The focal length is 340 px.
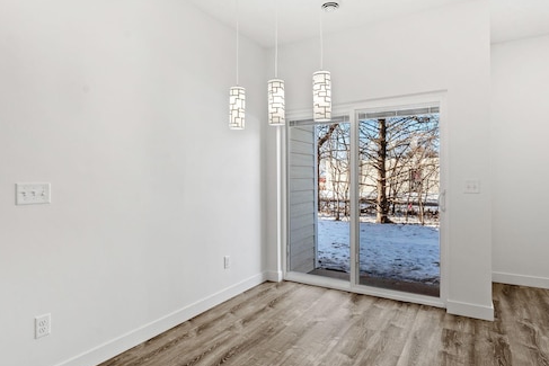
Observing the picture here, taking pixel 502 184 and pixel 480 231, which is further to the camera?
pixel 502 184

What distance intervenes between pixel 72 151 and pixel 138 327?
4.60 ft

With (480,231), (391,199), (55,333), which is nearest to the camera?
(55,333)

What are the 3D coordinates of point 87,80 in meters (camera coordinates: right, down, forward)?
(-1.26, -0.69, 2.35)

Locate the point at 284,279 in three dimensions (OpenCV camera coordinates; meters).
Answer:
(0.13, 1.17, 4.15)

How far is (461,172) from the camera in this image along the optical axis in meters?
3.11

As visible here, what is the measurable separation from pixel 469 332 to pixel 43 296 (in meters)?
3.08

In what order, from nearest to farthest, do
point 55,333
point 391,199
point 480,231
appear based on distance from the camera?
point 55,333 → point 480,231 → point 391,199

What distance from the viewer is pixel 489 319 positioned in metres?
2.94

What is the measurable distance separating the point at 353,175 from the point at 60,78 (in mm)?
2768

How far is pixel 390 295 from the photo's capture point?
3.51m

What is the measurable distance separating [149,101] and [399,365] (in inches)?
105

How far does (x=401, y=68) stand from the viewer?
11.1ft

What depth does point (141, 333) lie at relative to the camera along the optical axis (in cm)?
269

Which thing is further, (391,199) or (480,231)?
(391,199)

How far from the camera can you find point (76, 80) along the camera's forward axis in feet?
7.50

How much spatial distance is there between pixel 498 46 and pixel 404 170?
80.3 inches

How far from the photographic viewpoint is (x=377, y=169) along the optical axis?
364 cm

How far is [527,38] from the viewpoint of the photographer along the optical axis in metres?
3.80

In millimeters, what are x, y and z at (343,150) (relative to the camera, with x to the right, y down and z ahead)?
(785, -372, 3849)

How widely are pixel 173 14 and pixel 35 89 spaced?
4.51 ft

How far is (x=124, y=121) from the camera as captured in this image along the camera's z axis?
258 centimetres
